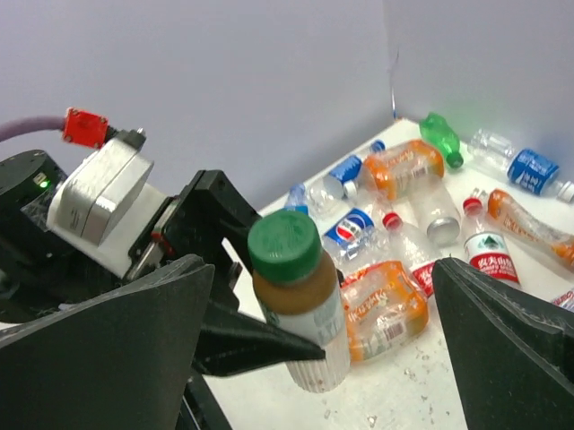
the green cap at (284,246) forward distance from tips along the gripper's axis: 4 cm
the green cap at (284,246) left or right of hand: left
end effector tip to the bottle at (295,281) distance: 7 cm
